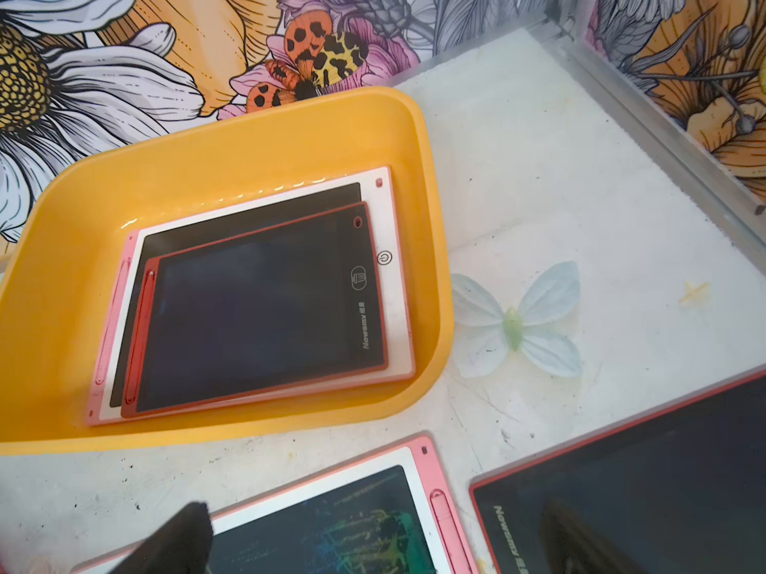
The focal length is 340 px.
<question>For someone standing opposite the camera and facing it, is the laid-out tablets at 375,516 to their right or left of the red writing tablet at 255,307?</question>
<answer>Left.</answer>
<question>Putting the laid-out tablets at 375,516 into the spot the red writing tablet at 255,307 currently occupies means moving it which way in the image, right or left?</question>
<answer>Left.</answer>
